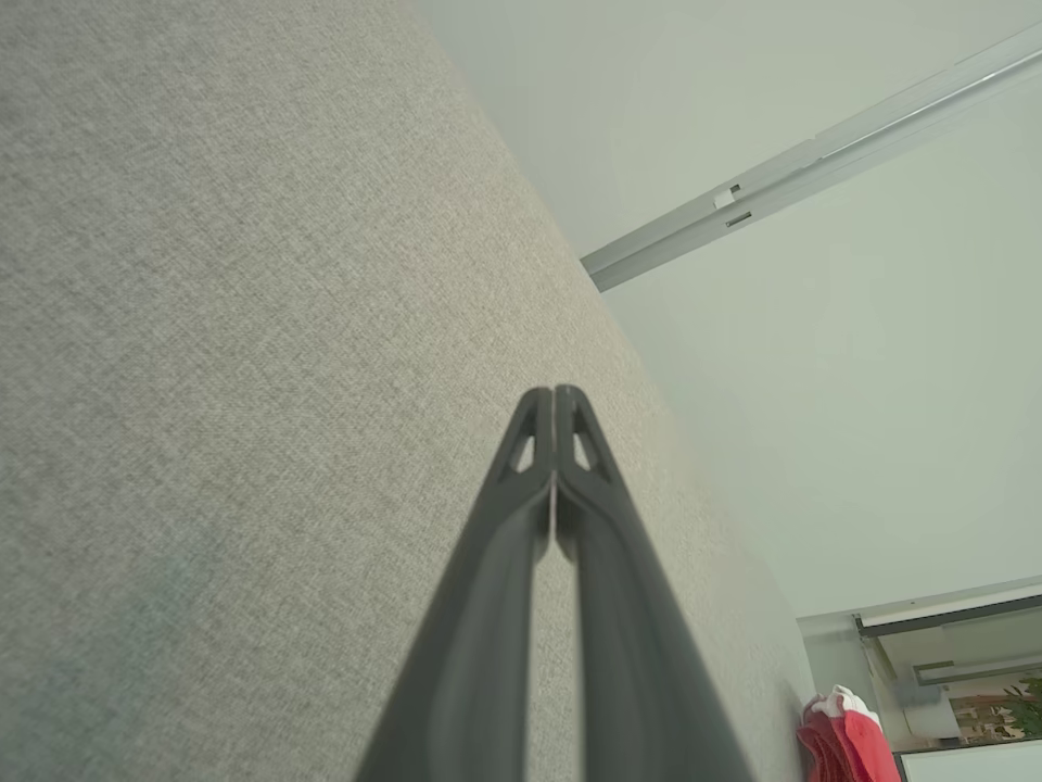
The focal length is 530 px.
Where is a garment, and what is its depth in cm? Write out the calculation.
Pixel: (847, 743)
Edges: (806, 748), (882, 730)
Span in pixels = √((882 - 806)² + (748 - 730)²) = 78 px
Real span ≈ 6.7 cm
Depth = focal length · real span / span in pixels = 530 · 6.7 / 78 = 45.5 cm
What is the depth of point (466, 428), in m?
0.231
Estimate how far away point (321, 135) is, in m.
0.221
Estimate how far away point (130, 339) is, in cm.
13.6
